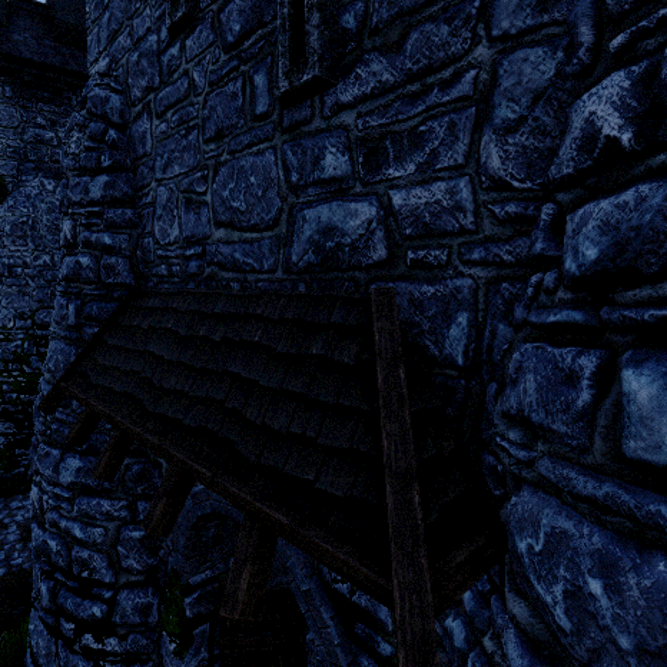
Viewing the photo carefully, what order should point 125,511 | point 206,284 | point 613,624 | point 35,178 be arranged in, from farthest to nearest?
1. point 35,178
2. point 125,511
3. point 206,284
4. point 613,624

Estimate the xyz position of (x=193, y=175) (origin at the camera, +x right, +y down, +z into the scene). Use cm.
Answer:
(-162, -184, 508)

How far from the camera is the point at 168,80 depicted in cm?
533

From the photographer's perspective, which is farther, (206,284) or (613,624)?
(206,284)

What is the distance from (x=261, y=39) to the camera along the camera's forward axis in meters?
3.96

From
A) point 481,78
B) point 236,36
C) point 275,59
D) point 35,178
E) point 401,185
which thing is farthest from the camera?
point 35,178

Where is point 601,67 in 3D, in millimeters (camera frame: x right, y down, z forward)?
(1267, -1258, 2098)

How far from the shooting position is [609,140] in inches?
79.3

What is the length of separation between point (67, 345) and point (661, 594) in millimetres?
7366

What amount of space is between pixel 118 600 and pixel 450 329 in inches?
253

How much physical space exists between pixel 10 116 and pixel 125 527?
15.5 metres

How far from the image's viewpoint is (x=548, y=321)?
87.8 inches

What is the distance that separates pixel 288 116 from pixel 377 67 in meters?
1.01

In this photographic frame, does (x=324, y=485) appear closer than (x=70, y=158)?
Yes

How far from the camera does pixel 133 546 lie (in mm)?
6657

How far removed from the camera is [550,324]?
2.21 meters

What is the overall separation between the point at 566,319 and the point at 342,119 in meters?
2.24

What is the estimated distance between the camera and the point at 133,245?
20.8ft

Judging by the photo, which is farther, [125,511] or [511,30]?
[125,511]

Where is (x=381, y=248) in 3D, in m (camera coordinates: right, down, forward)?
(0.34, -0.62, 3.25)

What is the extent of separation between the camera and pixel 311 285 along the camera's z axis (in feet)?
12.6

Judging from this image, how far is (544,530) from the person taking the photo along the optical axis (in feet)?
6.96

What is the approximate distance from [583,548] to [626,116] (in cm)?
178
